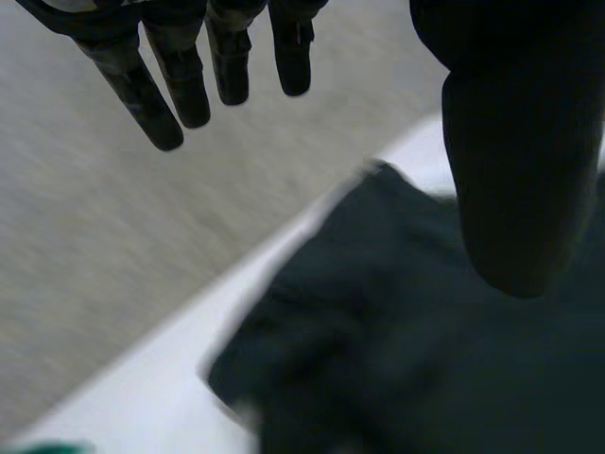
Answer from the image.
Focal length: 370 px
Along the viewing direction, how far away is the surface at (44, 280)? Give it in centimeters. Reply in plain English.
The surface at (44, 280) sits about 55.0 centimeters away.
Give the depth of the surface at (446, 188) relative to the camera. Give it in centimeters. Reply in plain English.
The surface at (446, 188) sits about 58.1 centimeters away.
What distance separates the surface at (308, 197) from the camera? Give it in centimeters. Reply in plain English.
77.4 centimeters.
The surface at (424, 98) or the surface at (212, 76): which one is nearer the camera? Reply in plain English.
Should be the surface at (212, 76).
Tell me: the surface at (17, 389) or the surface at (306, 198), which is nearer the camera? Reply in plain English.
The surface at (17, 389), it seems.
